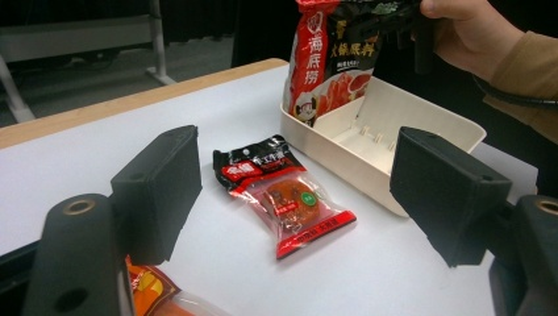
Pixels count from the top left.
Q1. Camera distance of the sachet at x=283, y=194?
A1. Around 30.9 centimeters.

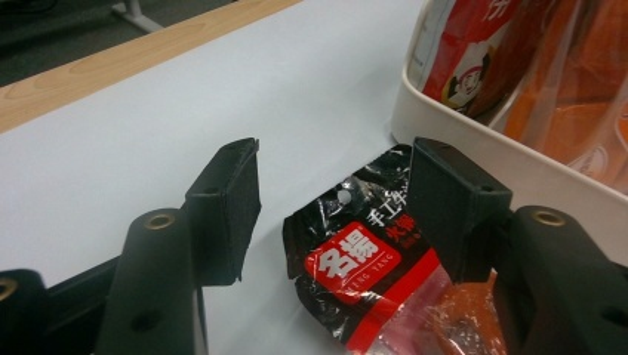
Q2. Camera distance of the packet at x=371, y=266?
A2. Around 15.2 centimeters.

